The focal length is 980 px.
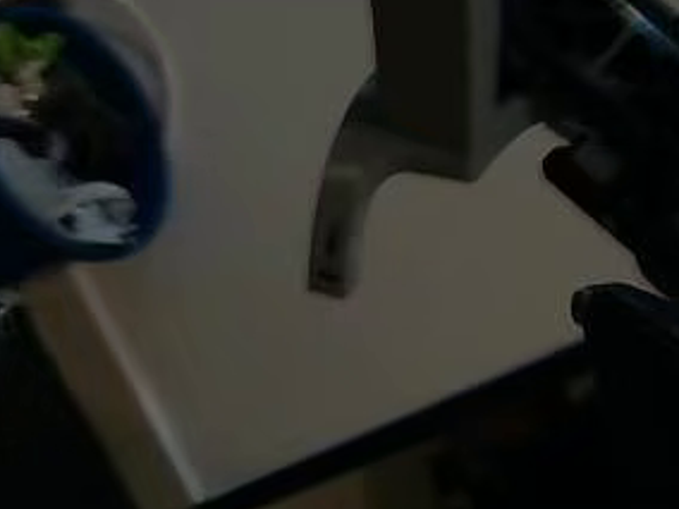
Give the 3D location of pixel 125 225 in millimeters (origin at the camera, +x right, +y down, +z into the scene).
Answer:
(-226, -31, 1023)

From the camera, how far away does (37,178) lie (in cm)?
96.5

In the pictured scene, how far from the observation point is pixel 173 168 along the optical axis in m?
1.14

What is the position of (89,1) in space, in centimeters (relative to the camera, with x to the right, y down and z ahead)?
(-28.0, -28.6, 106.7)

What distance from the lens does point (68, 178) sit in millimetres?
993

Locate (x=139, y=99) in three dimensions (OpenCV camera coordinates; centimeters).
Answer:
(-22.3, -17.5, 107.6)

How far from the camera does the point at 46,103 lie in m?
1.00

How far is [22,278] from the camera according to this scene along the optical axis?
1008 mm

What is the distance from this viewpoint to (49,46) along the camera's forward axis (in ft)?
3.26

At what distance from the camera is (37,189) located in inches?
37.69

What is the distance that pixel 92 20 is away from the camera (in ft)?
3.53

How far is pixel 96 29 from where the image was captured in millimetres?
1075
